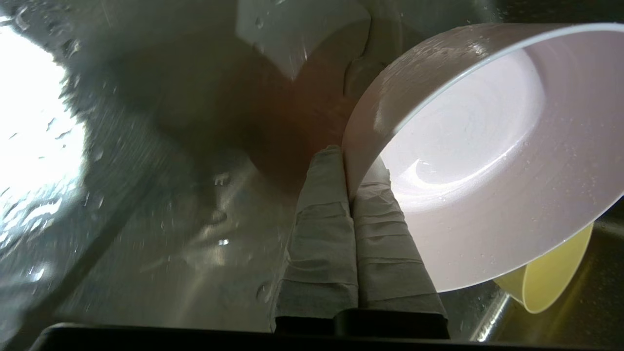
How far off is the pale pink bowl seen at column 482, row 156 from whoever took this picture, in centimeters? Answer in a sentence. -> Looking through the camera, the pale pink bowl seen at column 482, row 156 is about 18.6 cm away.
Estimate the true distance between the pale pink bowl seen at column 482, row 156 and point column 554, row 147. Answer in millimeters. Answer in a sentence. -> The distance from the pale pink bowl seen at column 482, row 156 to point column 554, row 147 is 34 mm.
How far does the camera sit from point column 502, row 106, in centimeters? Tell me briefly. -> The depth of point column 502, row 106 is 16.5 cm.
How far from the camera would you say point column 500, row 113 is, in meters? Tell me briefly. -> Point column 500, row 113 sits 0.168 m from the camera.
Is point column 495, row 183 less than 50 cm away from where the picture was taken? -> yes
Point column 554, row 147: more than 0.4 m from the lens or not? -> no
